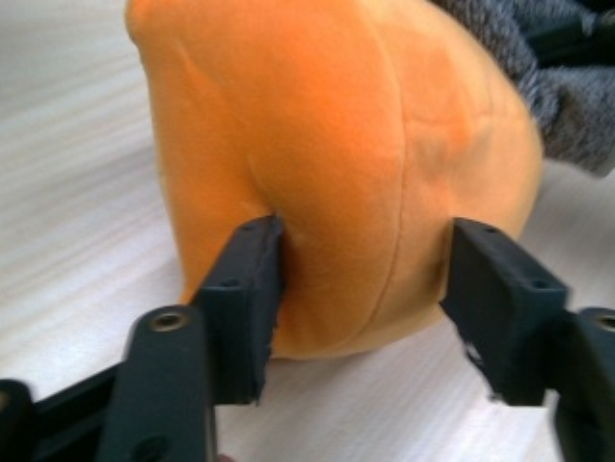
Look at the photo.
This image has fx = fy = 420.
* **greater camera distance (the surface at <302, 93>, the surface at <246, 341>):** the surface at <302, 93>
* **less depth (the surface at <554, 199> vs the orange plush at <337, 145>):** the orange plush at <337, 145>
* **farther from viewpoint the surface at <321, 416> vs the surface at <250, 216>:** the surface at <321, 416>
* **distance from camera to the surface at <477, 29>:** 14.9 cm
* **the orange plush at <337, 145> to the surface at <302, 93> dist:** 1.4 cm
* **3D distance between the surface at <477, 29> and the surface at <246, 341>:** 14.1 cm
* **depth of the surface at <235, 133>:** 9.2 cm
